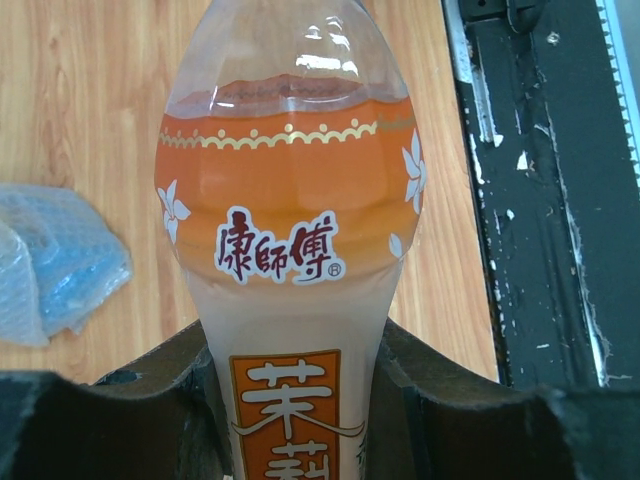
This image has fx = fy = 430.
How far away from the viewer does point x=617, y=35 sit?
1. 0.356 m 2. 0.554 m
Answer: 1. 0.356 m
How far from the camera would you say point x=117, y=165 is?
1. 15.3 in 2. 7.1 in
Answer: 1. 15.3 in
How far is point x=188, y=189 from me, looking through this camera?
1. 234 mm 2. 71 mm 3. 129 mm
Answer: 2. 71 mm
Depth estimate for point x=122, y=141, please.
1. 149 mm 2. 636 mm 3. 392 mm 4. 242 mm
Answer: 3. 392 mm
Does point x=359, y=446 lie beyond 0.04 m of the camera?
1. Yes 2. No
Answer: 1. Yes
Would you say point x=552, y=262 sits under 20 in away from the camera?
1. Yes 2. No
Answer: 1. Yes
